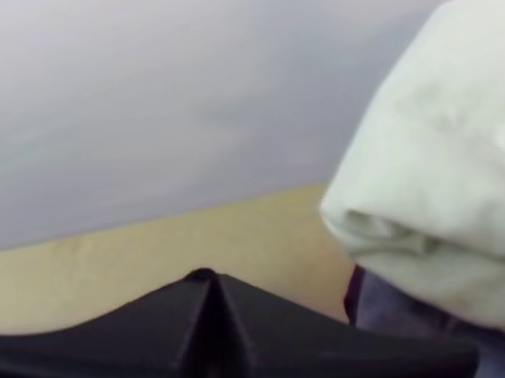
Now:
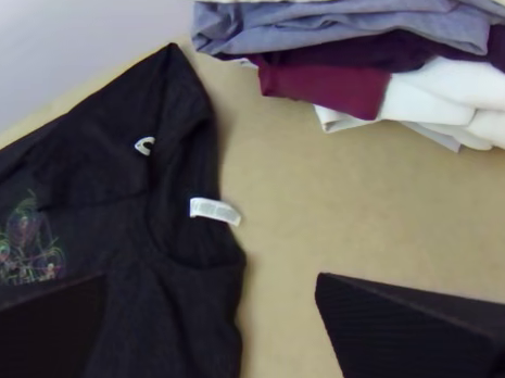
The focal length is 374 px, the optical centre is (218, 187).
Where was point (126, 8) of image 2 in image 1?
[201, 117]
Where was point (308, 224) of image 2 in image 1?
out of view
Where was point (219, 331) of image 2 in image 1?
out of view
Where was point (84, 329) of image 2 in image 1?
on the gripper
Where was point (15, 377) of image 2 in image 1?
on the gripper
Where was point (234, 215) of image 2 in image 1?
out of view
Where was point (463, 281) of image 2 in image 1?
out of view
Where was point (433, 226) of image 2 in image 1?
out of view
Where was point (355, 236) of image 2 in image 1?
out of view
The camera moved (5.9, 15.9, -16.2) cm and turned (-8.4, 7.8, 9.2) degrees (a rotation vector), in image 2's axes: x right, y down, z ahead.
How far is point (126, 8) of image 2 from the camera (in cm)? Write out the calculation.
Match in image 1: (201, 117)
Lens distortion: too large to triangulate
Depth by eye ≈ 51.1 cm
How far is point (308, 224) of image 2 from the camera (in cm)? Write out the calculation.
Match in image 1: out of view, so can't triangulate
Depth by eye ≈ 30.3 cm
